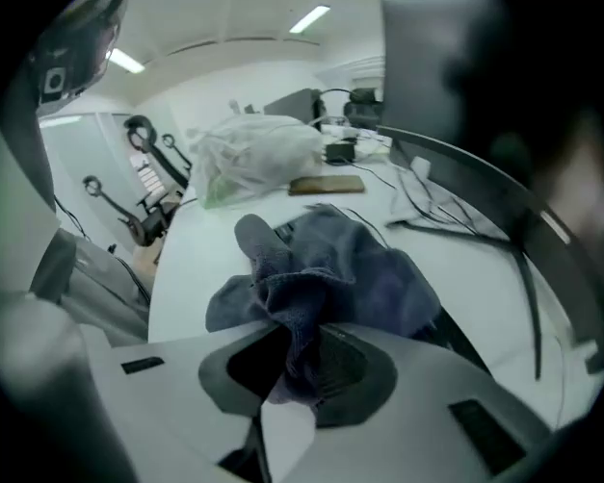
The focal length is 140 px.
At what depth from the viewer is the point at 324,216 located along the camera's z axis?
184 millimetres

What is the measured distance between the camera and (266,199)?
0.940ft

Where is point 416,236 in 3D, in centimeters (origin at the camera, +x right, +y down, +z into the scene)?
(16.4, -0.8, 17.7)

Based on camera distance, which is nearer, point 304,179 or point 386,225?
point 386,225

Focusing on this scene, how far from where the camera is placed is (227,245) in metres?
0.208

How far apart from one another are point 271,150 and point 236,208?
0.136m

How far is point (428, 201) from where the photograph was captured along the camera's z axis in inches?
8.95

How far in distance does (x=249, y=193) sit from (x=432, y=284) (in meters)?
0.337

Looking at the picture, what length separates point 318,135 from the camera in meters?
0.284

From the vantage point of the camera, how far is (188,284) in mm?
166

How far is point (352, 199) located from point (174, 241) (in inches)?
13.81

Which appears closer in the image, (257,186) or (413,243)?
(413,243)

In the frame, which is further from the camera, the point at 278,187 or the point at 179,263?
the point at 278,187

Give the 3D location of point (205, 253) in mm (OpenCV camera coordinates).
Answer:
(-150, 19, 203)

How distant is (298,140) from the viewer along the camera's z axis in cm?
27.0

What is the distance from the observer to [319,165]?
33.1cm

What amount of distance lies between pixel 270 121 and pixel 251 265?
0.296m

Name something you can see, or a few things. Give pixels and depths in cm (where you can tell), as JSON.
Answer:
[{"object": "cloth", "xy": [331, 277]}, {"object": "bag", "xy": [260, 152], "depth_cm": 25.5}]
